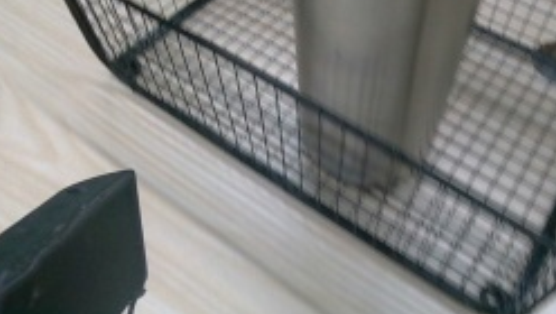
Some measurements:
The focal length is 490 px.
What's farther from the viewpoint: the surface at (x=28, y=140) or the surface at (x=554, y=218)?
[1] the surface at (x=554, y=218)
[2] the surface at (x=28, y=140)
[2]
quick check: the surface at (x=243, y=294) or the surface at (x=10, y=7) closer to cam?
[1] the surface at (x=243, y=294)
[2] the surface at (x=10, y=7)
[1]
farther from camera: the surface at (x=95, y=93) or the surface at (x=344, y=68)?
[1] the surface at (x=344, y=68)
[2] the surface at (x=95, y=93)
[2]
